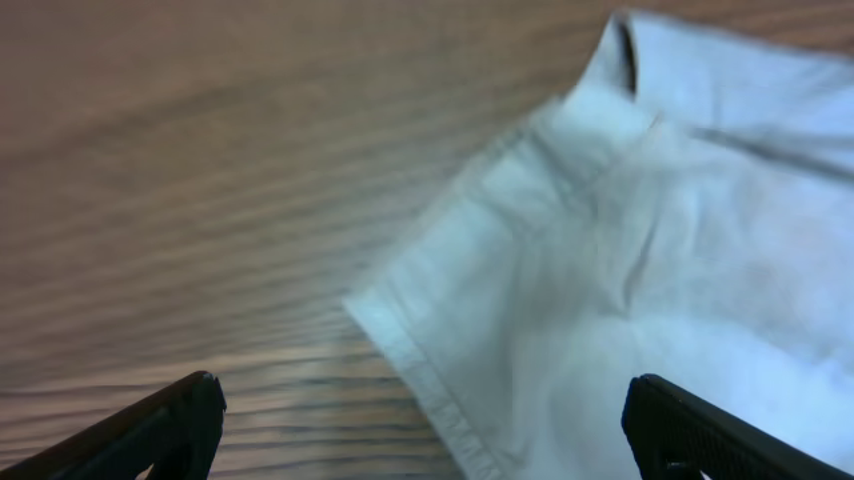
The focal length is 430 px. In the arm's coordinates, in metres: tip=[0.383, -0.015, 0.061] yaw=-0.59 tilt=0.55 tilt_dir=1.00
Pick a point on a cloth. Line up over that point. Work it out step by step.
Cloth: pixel (630, 251)
Going straight down, the gripper lands at: (425, 350)
Gap right in the image: about 0.082 m
Gap up in the image: about 0.039 m
Image right, in the arm's axes = (cos(yaw), sin(yaw)) = (cos(-0.59), sin(-0.59)) = (0.831, -0.556)
Image up, in the arm's axes = (-sin(yaw), cos(yaw)) = (0.556, 0.831)
Move = gap right * image right + gap up * image up = 0.082 * (0.831, -0.556) + 0.039 * (0.556, 0.831) = (0.090, -0.013) m
Target = tip + move = (0.383, -0.015) + (0.090, -0.013) = (0.473, -0.028) m
Distance to move = sqrt(0.090^2 + (-0.013)^2) = 0.091 m
Already lined up (within 0.02 m)? 0.091 >= 0.02, so no
